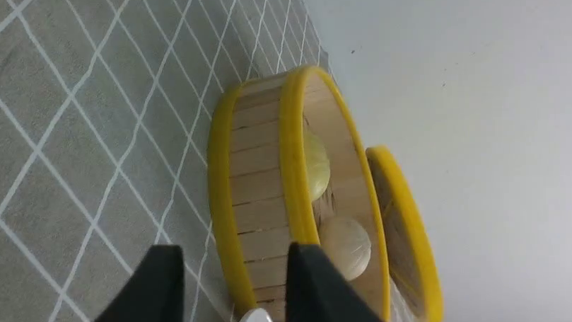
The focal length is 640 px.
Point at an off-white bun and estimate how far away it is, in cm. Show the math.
Position in the image: (346, 242)
Endpoints: (328, 218), (365, 269)
Span in pixels = sqrt((365 - 328)^2 + (269 - 218)^2) = 63 px
Physical span ≈ 5.0 cm
Distance = focal length * physical span / span in pixels = 640 * 5.0 / 63 = 50.8 cm
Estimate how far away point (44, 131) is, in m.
0.275
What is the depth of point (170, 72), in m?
0.410
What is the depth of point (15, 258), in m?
0.241
